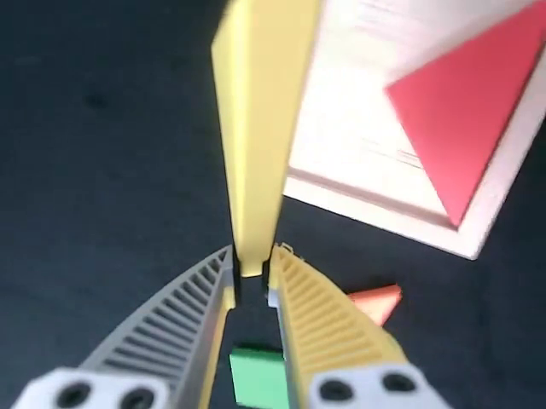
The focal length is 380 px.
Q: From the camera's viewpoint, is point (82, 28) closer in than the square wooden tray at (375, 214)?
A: no
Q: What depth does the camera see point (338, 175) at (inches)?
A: 7.3
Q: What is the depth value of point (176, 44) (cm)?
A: 19.8
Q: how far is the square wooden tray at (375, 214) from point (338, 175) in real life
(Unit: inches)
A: 1.0
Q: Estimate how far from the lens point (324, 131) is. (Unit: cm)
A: 18.4
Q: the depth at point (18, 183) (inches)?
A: 10.4
